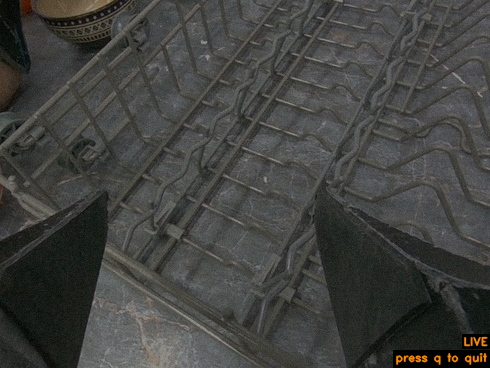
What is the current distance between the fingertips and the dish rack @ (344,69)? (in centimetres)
The fingertips are 25.7 centimetres from the dish rack @ (344,69).
